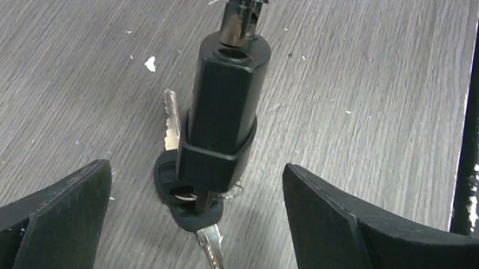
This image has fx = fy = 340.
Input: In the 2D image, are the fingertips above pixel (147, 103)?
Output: No.
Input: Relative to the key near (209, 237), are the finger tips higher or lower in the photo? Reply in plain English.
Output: The finger tips are higher in the photo.
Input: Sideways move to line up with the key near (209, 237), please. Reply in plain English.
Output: It's 0.3 inches right.
